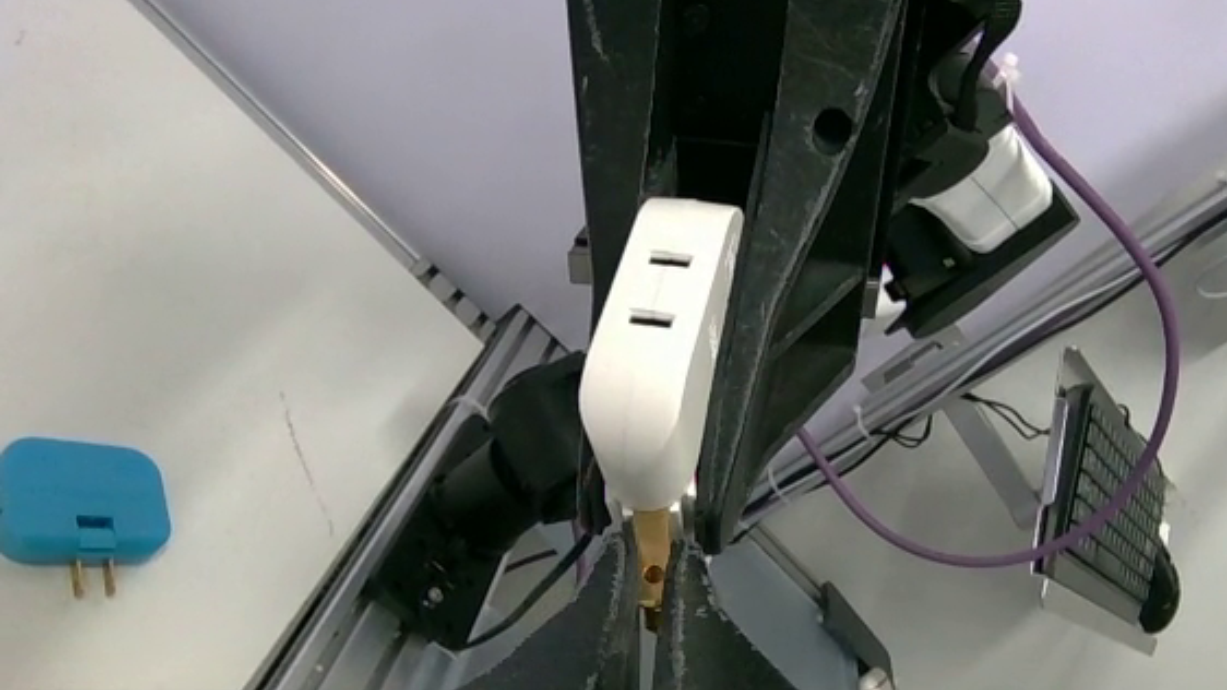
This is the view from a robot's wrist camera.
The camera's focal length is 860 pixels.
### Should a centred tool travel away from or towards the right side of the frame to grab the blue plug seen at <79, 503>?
away from

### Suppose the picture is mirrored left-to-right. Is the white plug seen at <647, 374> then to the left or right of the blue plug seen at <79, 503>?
left

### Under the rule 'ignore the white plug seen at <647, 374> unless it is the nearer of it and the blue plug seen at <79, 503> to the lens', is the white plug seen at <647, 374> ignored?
no

